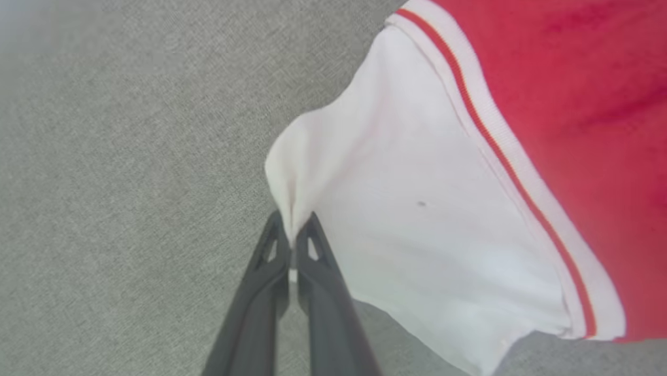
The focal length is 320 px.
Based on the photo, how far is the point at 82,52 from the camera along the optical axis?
18.4cm

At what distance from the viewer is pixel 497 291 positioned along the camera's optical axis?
141mm

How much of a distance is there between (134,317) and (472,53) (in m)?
0.213

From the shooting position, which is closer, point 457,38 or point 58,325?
point 457,38

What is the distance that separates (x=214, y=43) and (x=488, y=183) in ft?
0.506

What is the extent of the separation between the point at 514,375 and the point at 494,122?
0.375ft

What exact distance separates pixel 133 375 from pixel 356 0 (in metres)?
0.229

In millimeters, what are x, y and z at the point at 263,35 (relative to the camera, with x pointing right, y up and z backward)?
(-36, 79, -165)

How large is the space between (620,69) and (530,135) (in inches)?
1.74

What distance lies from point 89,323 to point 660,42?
1.011ft

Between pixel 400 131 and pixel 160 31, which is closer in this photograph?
pixel 400 131

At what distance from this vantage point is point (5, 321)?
0.175 metres

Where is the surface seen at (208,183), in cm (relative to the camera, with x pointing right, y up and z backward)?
(-6.5, 0.2, -16.2)

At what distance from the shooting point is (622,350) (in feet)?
0.471

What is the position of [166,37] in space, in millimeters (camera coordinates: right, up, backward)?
(-94, 85, -174)

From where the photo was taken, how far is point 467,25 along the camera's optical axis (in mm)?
146

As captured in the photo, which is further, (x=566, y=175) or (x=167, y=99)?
(x=167, y=99)

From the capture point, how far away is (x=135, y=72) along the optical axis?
175mm

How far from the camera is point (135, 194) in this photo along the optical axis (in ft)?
0.548

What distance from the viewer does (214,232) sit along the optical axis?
6.29 inches

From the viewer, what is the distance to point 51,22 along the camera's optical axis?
0.192 m
